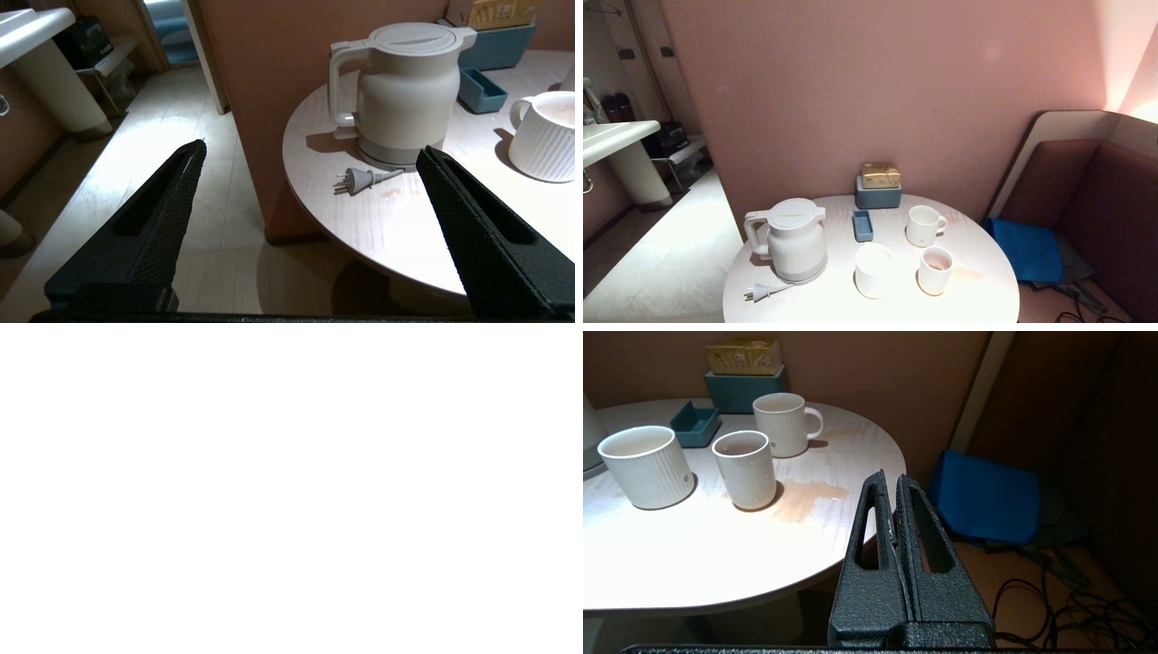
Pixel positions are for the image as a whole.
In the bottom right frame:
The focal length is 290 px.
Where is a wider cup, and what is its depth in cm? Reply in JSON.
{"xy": [646, 466], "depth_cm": 39.2}
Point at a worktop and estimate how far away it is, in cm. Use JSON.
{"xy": [718, 546], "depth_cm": 38.4}
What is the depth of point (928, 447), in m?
0.951
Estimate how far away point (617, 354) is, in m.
0.691
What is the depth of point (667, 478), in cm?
41.9
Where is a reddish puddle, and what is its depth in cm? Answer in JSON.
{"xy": [805, 498], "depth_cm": 47.1}
